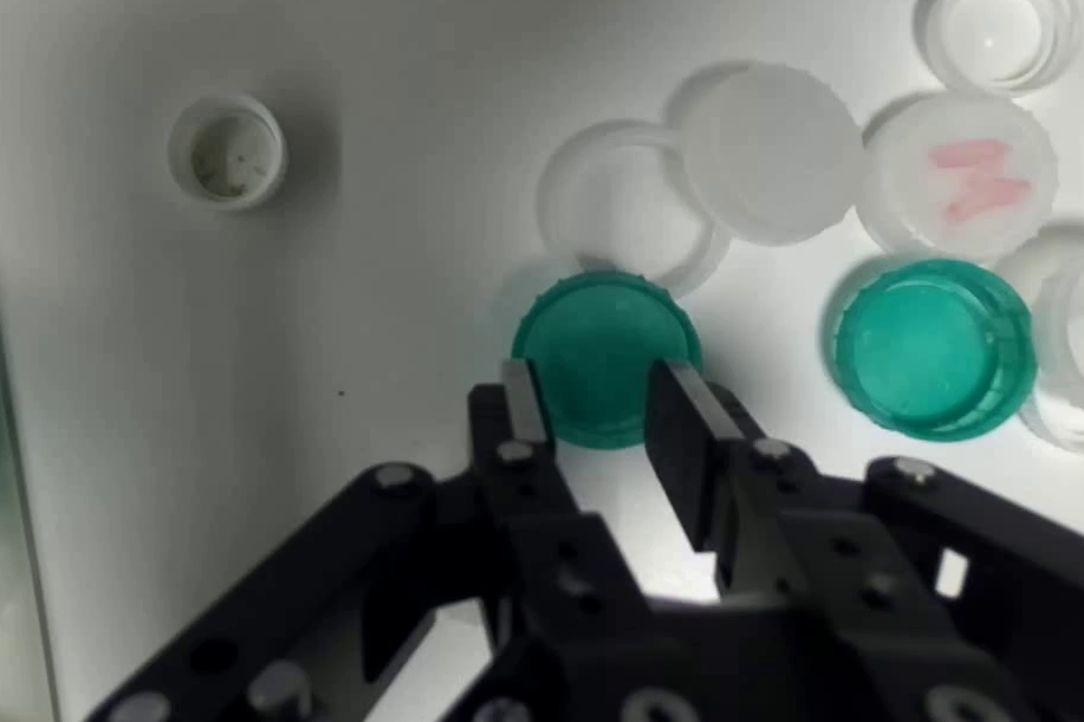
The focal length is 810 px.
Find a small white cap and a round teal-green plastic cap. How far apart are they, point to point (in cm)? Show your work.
Small white cap: pixel (226, 145), depth ≈ 19.5 cm
Round teal-green plastic cap: pixel (935, 368), depth ≈ 18.6 cm
Difference in the image plane ≈ 17.4 cm
Depth difference = 19.5 - 18.6 = 0.9 cm
Total distance = √(difference in the image plane² + depth difference²) = √(17.4² + 0.9²) = 17.4 cm
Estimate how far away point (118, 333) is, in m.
0.196
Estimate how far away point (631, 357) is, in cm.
18.4
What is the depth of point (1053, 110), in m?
0.187
